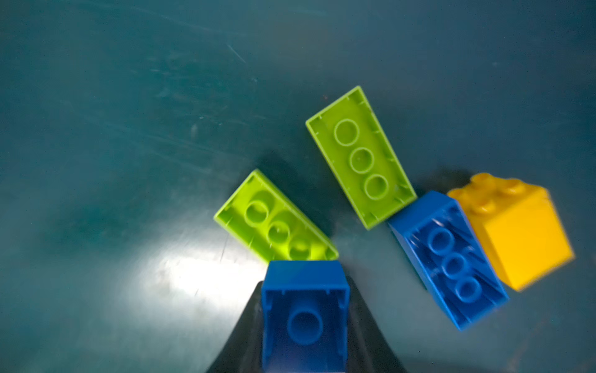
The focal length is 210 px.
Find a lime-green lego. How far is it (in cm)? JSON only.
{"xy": [346, 131], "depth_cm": 10.9}
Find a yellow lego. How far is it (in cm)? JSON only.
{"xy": [507, 207], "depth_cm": 9.8}
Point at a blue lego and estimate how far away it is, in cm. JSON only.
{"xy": [431, 228], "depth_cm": 10.8}
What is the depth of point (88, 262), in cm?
12.6
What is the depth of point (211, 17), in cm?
11.0
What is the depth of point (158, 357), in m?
0.137
